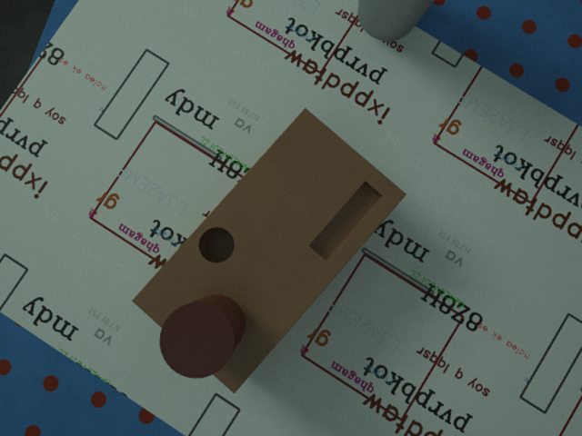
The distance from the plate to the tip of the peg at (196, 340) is 6.3 centimeters.
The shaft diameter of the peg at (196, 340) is 3.6 centimeters.
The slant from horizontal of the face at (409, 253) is 0 degrees.
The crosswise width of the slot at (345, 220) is 1.4 centimeters.
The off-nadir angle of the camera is 5 degrees.
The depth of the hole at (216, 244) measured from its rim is 2.2 centimeters.
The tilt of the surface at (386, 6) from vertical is 6 degrees.
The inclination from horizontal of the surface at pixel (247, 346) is 0 degrees.
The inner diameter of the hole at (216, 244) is 2.2 centimeters.
